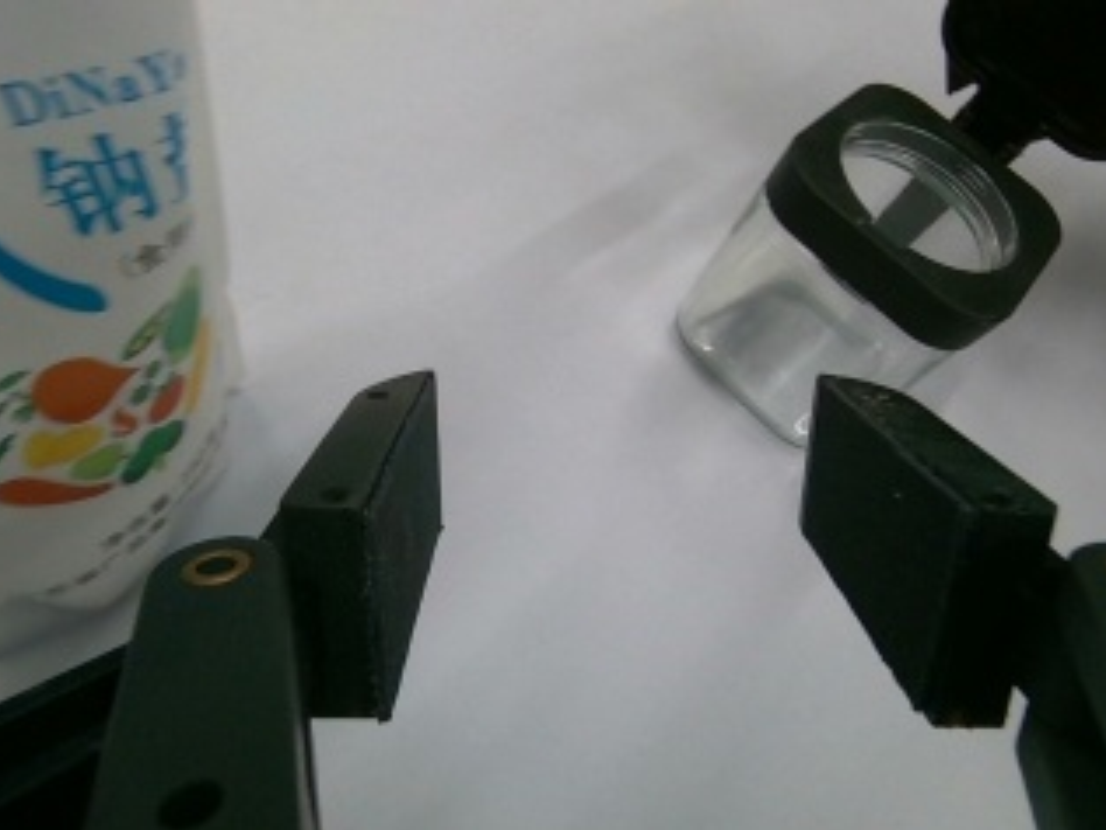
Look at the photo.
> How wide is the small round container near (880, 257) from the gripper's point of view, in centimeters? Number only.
6.6
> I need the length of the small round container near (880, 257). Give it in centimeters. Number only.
10.3
